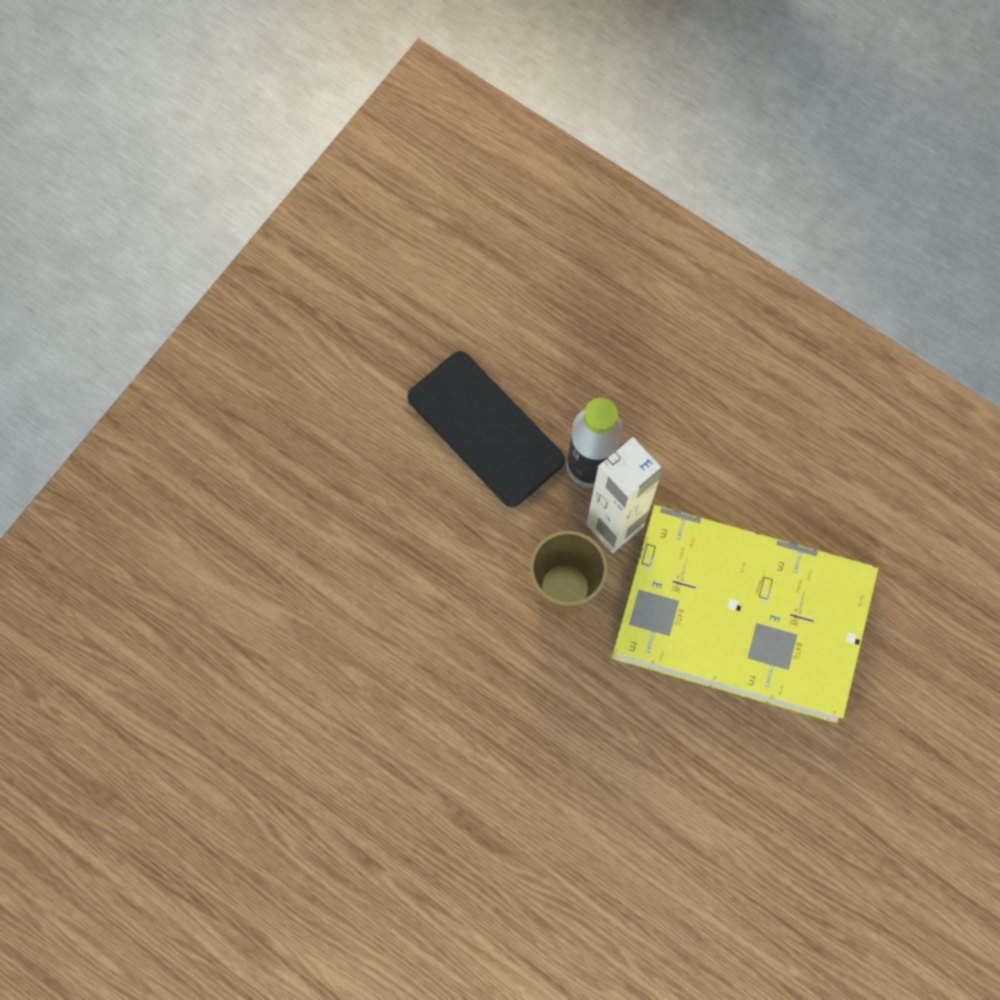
- Let me know the depth of the phone @ (486, 429). In feet, please. Reply in plain English.
- About 5.6 feet from the camera.
- How far apart are the cup @ (568, 570) and the bottle @ (593, 440) in real space, point to point? In feet, please. Reply in plain English.
- My estimate is 0.5 feet.
- Is the spot at (671, 530) in excess of 9 feet from the lens? True or false?
- False.
- Depth of the book @ (746, 614) from the viewer? In feet, please. Reply in plain English.
- It's about 5.4 feet away.
- In three-dimensional space, how far apart are the phone @ (486, 429) and the book @ (746, 614)? In feet, please. Reply in plain English.
- Estimated: 1.0 feet.
- Please compute the straight-line distance between the spot at (718, 682) and the spot at (671, 530). In feet, please. Reply in plain English.
- About 0.5 feet.
